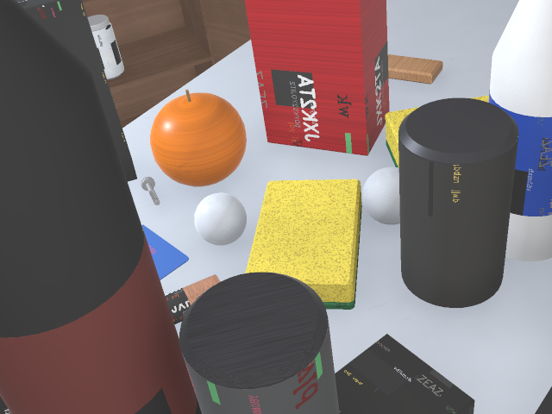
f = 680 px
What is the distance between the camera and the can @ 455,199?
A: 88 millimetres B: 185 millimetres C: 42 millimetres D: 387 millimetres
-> D: 387 millimetres
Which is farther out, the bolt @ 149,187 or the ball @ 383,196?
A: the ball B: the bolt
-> B: the bolt
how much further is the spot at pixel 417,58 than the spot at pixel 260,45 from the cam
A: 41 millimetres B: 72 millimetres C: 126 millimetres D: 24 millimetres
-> C: 126 millimetres
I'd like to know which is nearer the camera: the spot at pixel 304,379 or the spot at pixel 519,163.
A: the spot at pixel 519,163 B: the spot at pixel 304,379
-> B: the spot at pixel 304,379
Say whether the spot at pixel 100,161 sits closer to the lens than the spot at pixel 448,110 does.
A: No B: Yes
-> B: Yes
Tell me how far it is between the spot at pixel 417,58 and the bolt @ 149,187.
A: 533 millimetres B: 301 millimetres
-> B: 301 millimetres
